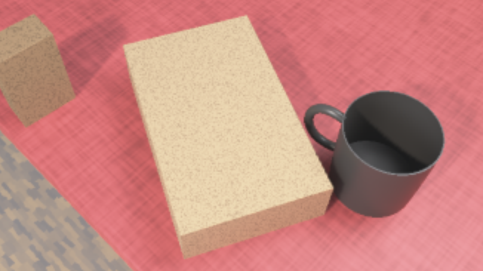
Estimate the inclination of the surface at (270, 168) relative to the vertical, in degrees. ~90 degrees.
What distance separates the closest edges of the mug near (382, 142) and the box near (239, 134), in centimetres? ~0.9 cm.
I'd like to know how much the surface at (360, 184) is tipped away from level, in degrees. ~89 degrees.
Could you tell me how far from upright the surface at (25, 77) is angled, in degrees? ~0 degrees.
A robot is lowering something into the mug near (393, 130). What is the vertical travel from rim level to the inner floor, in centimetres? ~8.5 cm.
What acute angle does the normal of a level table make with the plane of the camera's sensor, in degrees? ~57 degrees.
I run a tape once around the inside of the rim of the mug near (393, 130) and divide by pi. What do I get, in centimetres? ~8.9 cm.
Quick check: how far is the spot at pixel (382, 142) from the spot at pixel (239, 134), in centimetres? ~16.5 cm.
